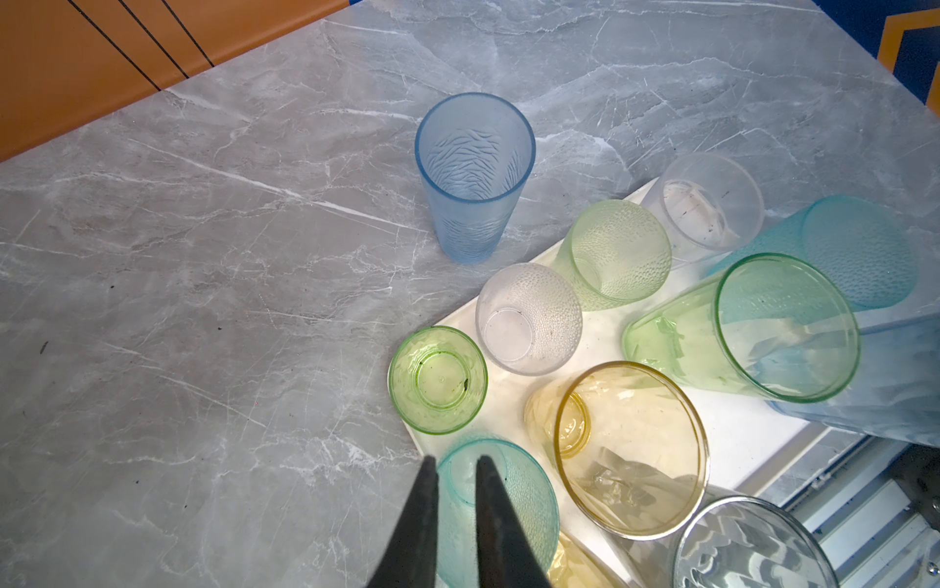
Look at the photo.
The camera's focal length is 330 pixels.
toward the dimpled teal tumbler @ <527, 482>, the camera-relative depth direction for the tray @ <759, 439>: closer
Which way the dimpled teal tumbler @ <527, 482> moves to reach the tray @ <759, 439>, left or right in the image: right.
